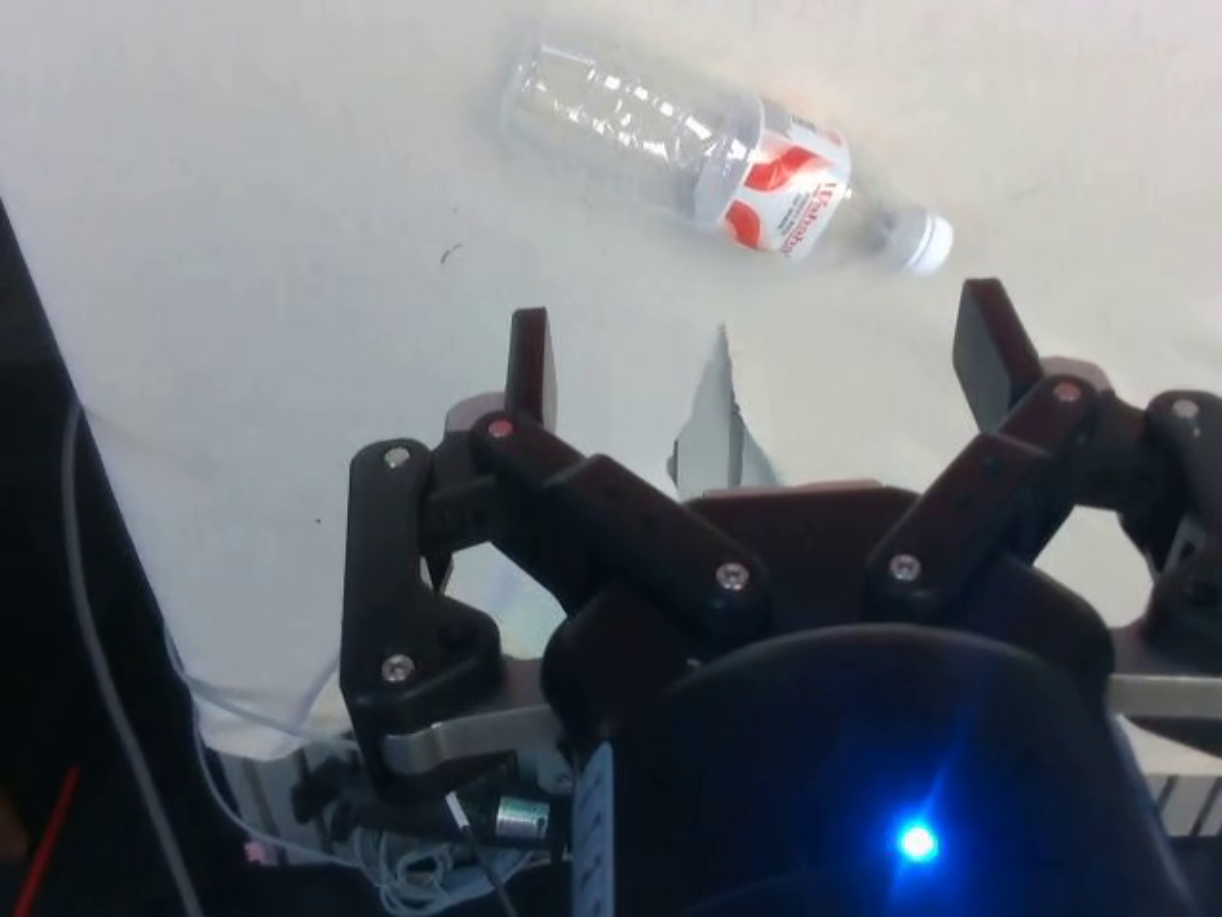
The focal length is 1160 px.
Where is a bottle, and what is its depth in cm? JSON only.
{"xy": [701, 151], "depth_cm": 54.1}
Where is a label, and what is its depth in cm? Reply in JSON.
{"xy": [787, 199], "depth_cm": 53.3}
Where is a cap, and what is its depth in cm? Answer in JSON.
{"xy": [923, 237], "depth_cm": 57.1}
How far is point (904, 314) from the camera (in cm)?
64.6
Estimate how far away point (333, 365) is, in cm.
66.0
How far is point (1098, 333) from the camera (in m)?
0.657
